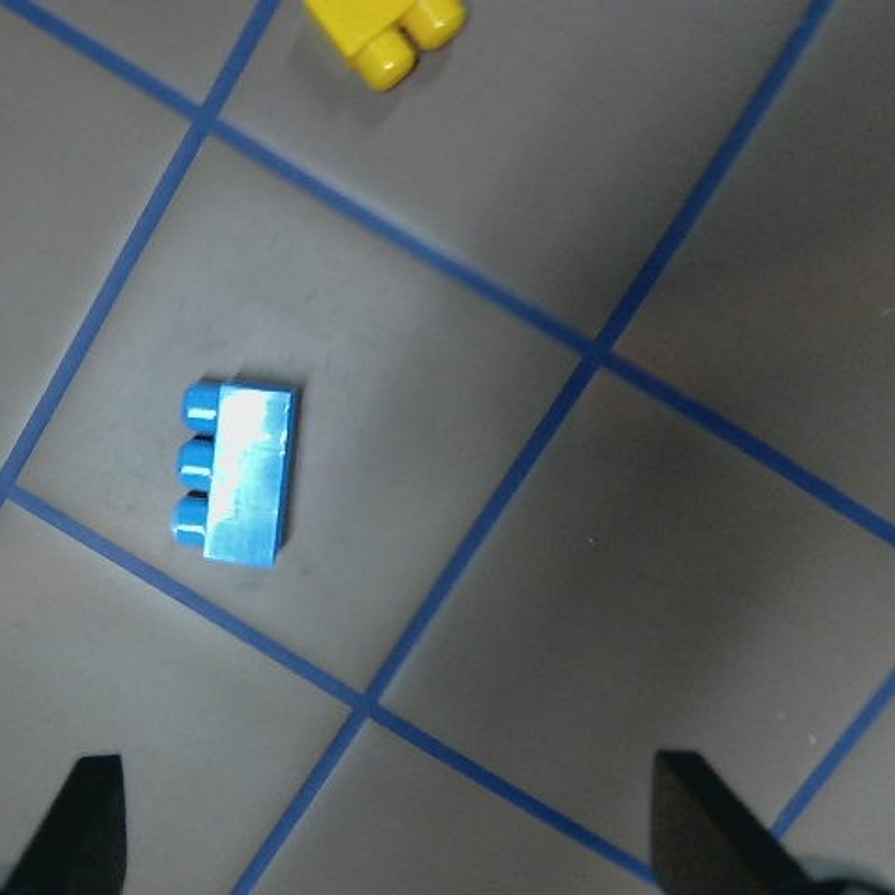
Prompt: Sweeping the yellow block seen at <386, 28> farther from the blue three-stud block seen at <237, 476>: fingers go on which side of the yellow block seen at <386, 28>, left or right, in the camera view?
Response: left

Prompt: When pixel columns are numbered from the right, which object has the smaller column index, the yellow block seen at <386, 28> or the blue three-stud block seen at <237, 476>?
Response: the yellow block

